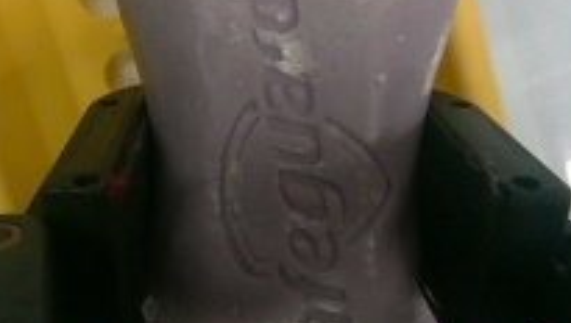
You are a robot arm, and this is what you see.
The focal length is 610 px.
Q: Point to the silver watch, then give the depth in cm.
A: I don't see any silver watch in this image.
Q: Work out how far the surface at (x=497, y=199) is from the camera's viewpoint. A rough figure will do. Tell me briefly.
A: About 7 centimeters from the camera.
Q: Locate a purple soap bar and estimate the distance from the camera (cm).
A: (x=288, y=129), 7 centimeters
